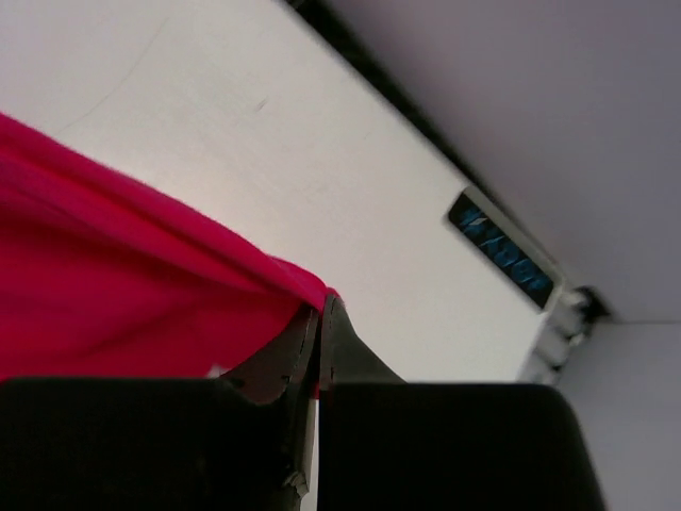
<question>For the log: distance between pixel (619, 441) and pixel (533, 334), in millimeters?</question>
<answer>The distance is about 88 millimeters.</answer>
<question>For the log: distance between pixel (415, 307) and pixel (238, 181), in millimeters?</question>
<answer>The distance is about 136 millimeters.</answer>
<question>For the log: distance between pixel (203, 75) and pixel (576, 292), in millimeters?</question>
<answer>The distance is about 316 millimeters.</answer>
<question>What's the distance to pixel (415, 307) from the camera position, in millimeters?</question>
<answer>273 millimeters or so.</answer>
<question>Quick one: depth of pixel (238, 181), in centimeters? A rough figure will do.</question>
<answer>Close to 24 centimeters.</answer>
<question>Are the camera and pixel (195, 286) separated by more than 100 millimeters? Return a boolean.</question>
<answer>true</answer>
